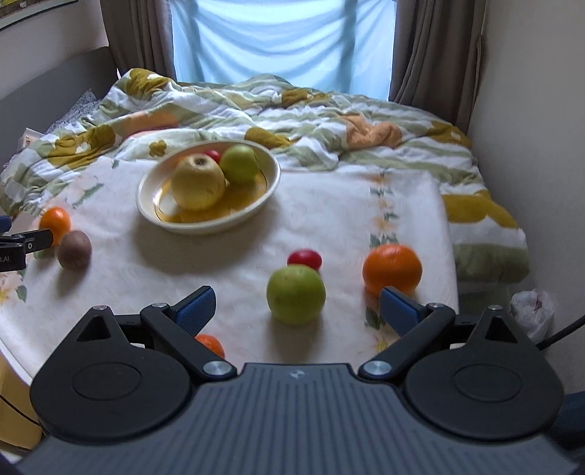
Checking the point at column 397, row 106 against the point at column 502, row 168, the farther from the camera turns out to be the point at column 397, row 106.
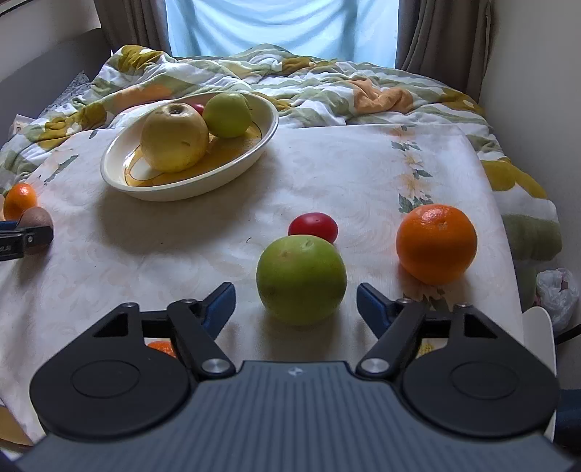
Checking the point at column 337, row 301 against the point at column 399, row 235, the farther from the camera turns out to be the point at column 399, row 235.
